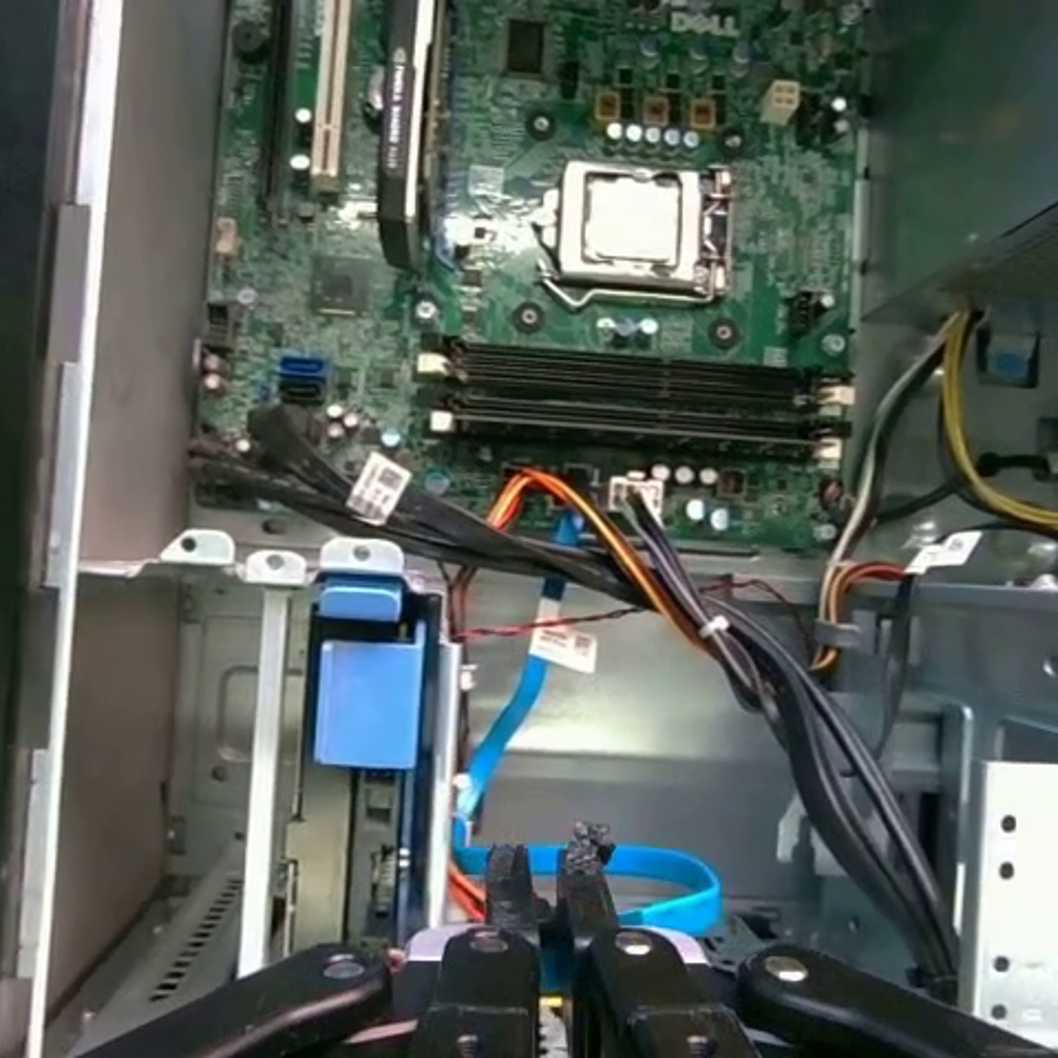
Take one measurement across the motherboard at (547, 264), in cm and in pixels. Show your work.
Real span: about 24.2 cm
Edge pixels: (212, 251), (852, 276)
Span in the image = sqrt((852 - 212)^2 + (276 - 251)^2) = 640 px
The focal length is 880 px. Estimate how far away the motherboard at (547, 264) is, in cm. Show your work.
Depth = focal length * real span / span in the image = 880 * 24.2 / 640 = 33.3 cm
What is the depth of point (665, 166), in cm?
33.2
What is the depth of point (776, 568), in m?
0.341
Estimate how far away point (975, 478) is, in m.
0.304
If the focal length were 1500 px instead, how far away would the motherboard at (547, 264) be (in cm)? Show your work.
Depth = focal length * real span / span in the image = 1500 * 24.2 / 640 = 56.7 cm
